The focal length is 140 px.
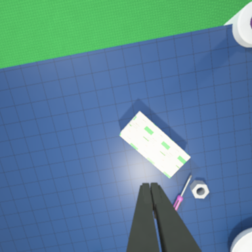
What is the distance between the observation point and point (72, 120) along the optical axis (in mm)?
376

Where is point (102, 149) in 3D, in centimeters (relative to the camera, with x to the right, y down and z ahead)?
(-6.1, 6.2, 38.3)

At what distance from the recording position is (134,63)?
0.344 metres

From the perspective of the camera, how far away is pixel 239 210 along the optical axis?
386 millimetres

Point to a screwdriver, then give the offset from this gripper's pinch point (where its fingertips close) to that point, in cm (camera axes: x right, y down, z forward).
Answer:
(180, 197), offset (12.9, 14.5, 27.3)

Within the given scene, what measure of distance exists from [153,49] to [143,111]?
147 millimetres

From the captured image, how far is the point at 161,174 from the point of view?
38.4 cm

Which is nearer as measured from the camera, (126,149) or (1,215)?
(126,149)

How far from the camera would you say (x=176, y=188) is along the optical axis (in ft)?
1.271

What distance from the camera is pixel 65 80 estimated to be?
361mm

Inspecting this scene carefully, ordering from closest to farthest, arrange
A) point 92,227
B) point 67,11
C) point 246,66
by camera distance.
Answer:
point 246,66 < point 92,227 < point 67,11

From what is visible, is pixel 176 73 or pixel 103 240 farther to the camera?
pixel 103 240

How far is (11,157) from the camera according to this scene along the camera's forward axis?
1.319 ft

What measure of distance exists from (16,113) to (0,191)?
225 millimetres

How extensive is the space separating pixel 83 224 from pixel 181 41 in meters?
0.550

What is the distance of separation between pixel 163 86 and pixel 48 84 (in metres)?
0.280

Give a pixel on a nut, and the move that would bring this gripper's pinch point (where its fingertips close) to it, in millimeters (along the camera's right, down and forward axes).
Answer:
(201,191), offset (188, 130, 270)

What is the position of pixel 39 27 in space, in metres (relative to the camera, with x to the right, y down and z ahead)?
(-0.651, -0.754, 1.147)

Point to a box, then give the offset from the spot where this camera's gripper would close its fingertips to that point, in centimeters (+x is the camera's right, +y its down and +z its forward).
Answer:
[154, 144], offset (4.9, -0.4, 22.4)

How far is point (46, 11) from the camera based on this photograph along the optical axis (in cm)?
112.6
